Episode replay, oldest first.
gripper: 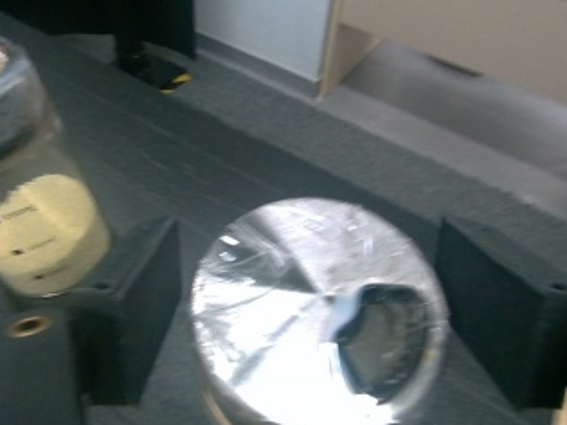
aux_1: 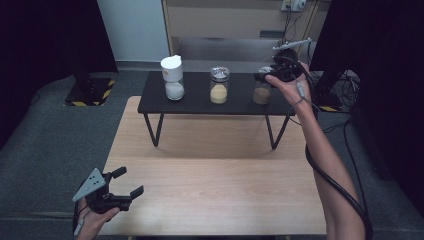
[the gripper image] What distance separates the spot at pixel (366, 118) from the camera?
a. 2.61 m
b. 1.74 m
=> b.
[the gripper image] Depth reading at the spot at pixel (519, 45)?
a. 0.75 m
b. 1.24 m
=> b.
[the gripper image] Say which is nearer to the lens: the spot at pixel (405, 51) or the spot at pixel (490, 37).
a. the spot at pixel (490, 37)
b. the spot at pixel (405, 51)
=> a.
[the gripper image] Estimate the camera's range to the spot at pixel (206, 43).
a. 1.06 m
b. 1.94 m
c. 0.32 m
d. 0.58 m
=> b.
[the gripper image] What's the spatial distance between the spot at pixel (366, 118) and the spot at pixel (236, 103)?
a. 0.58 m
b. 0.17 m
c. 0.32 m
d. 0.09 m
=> a.
